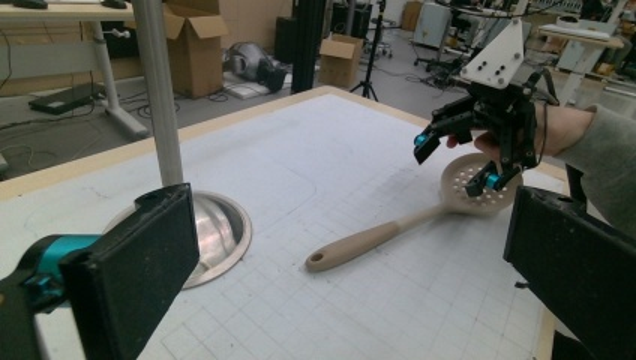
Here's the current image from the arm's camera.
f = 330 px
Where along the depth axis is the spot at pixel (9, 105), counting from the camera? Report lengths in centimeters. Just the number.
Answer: 181.8
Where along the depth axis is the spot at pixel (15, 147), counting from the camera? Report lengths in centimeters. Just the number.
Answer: 150.3
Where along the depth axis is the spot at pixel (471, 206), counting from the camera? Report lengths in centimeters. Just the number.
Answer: 42.0
